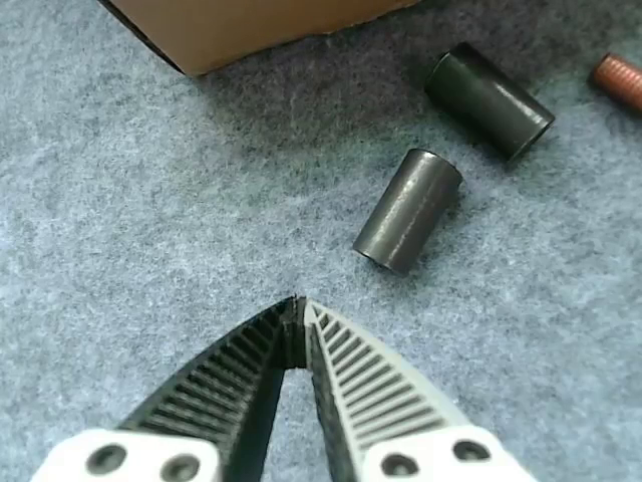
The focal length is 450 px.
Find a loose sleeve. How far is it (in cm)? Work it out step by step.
Position in the image: (409, 209)
Opposite edges: (378, 263), (442, 157)
Span in pixels = sqrt((442 - 378)^2 + (263 - 157)^2) = 124 px
Physical span: about 3.3 cm
Depth = focal length * physical span / span in pixels = 450 * 3.3 / 124 = 12.0 cm
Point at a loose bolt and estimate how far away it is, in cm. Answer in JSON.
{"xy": [618, 77], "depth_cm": 12.1}
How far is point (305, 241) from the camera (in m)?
0.138
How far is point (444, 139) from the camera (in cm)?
13.4
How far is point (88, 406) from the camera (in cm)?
14.3
